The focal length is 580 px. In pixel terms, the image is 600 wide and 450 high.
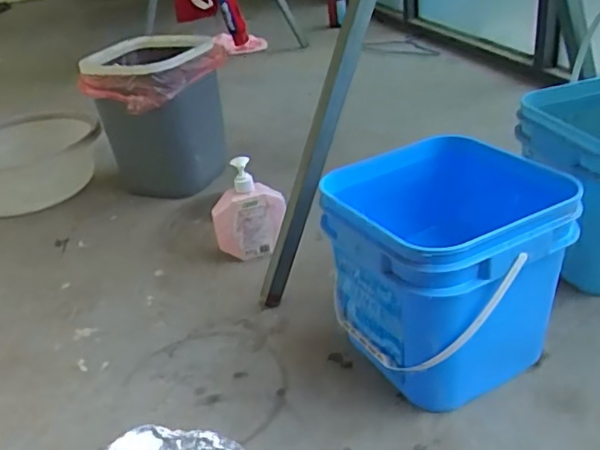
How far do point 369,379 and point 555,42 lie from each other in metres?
1.508

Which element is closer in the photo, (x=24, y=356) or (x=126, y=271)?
(x=24, y=356)

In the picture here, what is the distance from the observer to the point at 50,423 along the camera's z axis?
758mm

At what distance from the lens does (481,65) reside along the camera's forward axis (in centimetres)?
209.1

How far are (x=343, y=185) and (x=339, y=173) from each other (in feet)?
0.055

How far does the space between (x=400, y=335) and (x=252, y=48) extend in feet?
6.745

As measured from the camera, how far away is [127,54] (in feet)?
4.242

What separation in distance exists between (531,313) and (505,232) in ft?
0.568

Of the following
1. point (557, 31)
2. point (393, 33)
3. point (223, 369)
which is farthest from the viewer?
point (393, 33)

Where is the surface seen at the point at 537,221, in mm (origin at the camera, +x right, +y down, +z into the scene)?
(251, -4, 615)

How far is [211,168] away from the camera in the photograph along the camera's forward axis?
1.241 meters

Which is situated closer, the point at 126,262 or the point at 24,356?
the point at 24,356

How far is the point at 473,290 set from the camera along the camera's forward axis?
59.5 cm

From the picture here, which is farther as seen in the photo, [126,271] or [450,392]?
[126,271]

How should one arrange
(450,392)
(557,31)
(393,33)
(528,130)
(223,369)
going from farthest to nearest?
1. (393,33)
2. (557,31)
3. (528,130)
4. (223,369)
5. (450,392)

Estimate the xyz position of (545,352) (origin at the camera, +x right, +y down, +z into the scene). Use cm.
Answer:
(32.2, 16.8, 76.3)

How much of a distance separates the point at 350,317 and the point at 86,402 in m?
0.367

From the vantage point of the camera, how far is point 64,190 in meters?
1.263

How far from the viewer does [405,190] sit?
0.820 meters

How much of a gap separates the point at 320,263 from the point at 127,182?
1.763ft

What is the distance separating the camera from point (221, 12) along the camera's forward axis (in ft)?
7.226

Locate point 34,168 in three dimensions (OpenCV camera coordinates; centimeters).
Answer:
(-57.6, -12.2, 126.1)

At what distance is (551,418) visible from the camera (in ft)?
2.219
